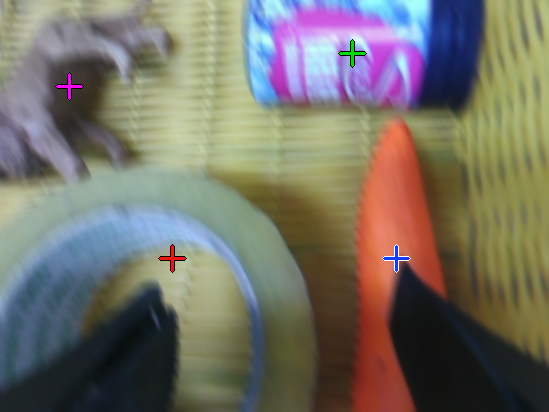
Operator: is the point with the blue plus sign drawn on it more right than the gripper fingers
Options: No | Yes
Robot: Yes
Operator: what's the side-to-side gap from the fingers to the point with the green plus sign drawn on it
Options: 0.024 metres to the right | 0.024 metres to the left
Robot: 0.024 metres to the right
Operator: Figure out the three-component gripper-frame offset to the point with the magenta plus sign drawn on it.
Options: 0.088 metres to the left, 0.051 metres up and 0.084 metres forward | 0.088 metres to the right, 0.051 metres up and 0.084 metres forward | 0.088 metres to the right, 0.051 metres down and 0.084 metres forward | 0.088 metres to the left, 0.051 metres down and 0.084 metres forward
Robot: 0.088 metres to the left, 0.051 metres up and 0.084 metres forward
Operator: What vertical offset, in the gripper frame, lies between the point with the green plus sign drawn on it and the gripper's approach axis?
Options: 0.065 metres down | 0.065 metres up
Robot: 0.065 metres up
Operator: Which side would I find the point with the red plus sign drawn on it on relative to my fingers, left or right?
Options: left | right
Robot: left
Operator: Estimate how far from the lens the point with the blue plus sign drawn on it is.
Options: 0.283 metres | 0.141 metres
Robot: 0.141 metres
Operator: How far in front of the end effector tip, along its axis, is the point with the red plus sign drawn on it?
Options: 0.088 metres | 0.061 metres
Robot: 0.061 metres
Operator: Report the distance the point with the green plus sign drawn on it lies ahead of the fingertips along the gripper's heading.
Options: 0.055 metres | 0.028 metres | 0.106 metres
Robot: 0.055 metres
